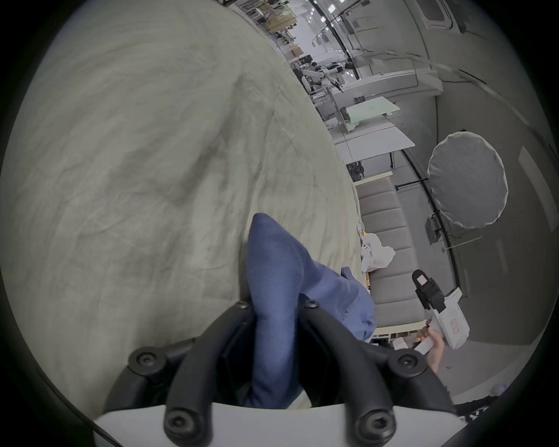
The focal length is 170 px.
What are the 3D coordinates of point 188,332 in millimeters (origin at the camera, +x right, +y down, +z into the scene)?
(-57, 68, 78)

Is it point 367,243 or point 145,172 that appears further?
point 367,243

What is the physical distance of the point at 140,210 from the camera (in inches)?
2.86

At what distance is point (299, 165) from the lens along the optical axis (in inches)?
11.23

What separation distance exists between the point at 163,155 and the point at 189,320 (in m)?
0.11

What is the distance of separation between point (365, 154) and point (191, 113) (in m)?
3.12

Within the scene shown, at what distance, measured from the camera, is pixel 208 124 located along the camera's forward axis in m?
0.13

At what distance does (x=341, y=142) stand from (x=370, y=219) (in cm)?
280.6

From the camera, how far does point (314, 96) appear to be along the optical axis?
141.70 inches

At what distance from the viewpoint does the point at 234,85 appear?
0.550ft

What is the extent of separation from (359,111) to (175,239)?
450.1cm

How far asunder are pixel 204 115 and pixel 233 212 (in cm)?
9.8

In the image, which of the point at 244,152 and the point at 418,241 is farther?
the point at 418,241

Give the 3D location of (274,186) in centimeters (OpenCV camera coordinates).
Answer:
(-0.7, -4.6, 20.1)

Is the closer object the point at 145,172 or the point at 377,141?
the point at 145,172

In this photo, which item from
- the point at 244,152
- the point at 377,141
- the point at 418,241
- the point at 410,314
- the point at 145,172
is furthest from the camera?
the point at 418,241

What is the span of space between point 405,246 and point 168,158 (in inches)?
46.76

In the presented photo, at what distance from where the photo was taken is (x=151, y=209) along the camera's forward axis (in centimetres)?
7.9

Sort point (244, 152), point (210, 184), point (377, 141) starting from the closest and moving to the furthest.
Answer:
1. point (210, 184)
2. point (244, 152)
3. point (377, 141)

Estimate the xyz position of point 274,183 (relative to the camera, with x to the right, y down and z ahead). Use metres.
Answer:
(-0.007, -0.052, 0.205)

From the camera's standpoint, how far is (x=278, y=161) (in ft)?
0.73

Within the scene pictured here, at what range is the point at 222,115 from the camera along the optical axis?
0.14 metres

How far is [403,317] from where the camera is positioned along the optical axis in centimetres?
67.2
